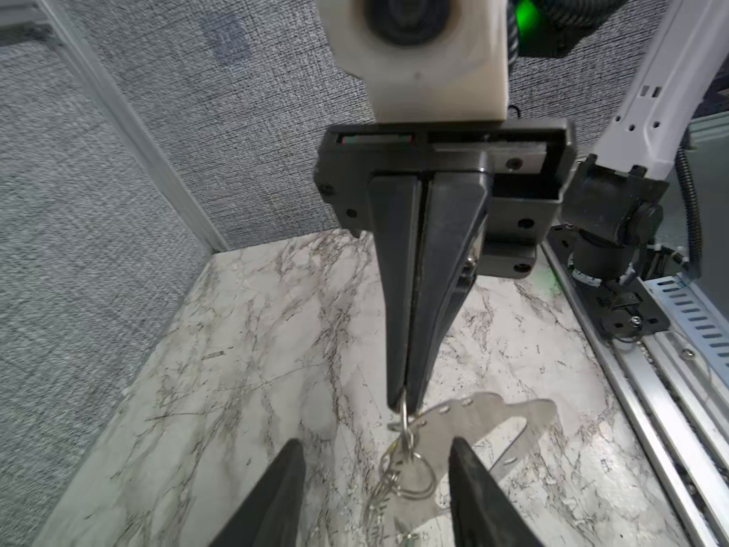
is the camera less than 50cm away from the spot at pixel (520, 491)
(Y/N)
Y
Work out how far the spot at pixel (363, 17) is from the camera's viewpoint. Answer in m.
0.062m
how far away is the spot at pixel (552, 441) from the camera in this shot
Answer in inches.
11.7in
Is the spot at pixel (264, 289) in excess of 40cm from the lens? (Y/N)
Y
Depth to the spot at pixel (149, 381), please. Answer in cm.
52.7cm
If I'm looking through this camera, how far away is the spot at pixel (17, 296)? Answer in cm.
45.5cm
